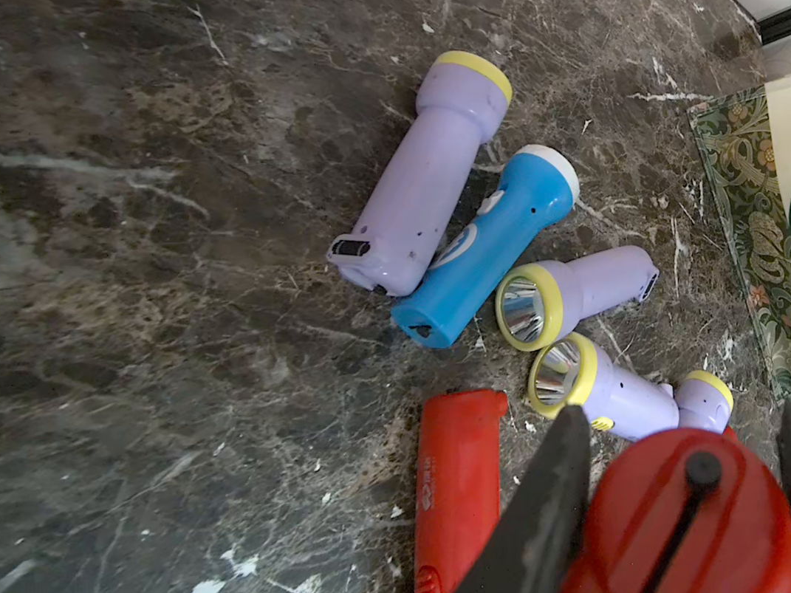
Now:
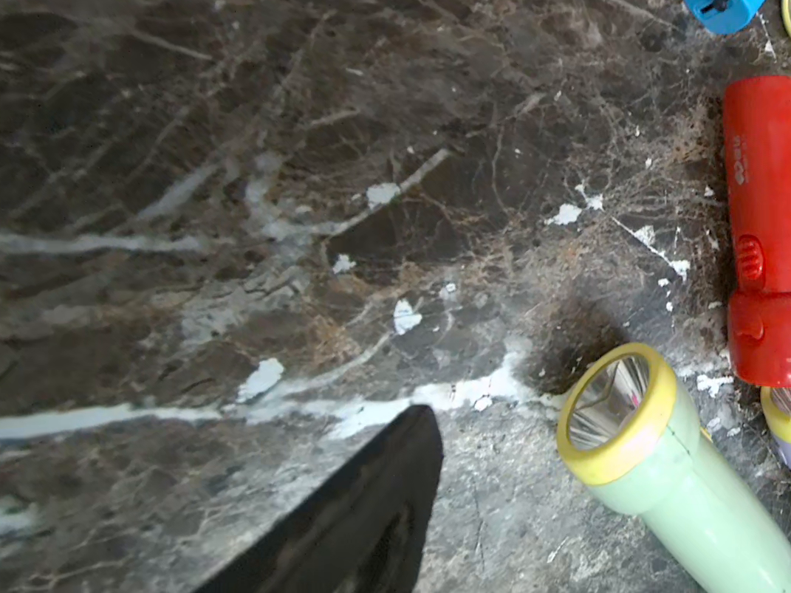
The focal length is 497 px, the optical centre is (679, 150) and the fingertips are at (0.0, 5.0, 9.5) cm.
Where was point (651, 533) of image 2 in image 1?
out of view
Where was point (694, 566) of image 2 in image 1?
out of view
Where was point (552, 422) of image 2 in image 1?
out of view
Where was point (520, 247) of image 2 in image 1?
out of view
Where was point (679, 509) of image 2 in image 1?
out of view
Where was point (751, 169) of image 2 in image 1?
[438, 493]
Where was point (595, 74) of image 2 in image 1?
[274, 413]
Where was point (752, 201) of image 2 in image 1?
[436, 528]
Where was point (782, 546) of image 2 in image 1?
out of view
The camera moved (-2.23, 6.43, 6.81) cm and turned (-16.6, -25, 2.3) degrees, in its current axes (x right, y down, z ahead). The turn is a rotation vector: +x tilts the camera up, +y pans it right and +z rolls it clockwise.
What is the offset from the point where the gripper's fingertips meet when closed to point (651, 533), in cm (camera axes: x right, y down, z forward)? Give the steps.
Match in image 1: out of view, so can't triangulate
Depth by eye ≈ 20.6 cm
Right of the camera ≈ -1.2 cm
Down from the camera ≈ 14.9 cm
Offset = (right, down, depth) − fingertips = (-1.2, 14.9, 20.6) − (0.0, 5.0, 9.5) = (-1.2, 9.9, 11.1) cm
Is that point where the fingertips would close? no
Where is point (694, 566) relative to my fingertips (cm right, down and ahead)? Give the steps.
Match in image 1: out of view, so can't triangulate
Depth by eye ≈ 18.3 cm
Right of the camera ≈ 0.6 cm
Down from the camera ≈ 14.4 cm
Offset = (right, down, depth) − fingertips = (0.6, 14.4, 18.3) − (0.0, 5.0, 9.5) = (0.6, 9.4, 8.8) cm
Is that point where the fingertips would close? no
